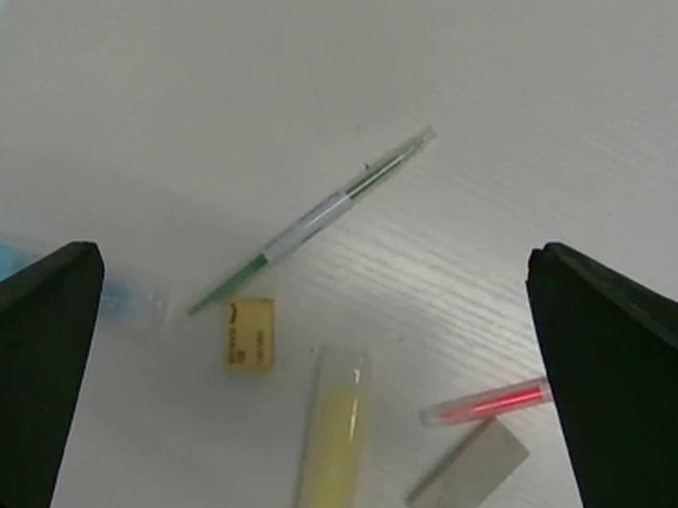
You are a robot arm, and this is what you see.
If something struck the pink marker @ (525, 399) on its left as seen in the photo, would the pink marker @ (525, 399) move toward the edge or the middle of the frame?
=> the edge
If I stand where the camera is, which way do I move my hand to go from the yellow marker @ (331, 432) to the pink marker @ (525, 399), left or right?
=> right
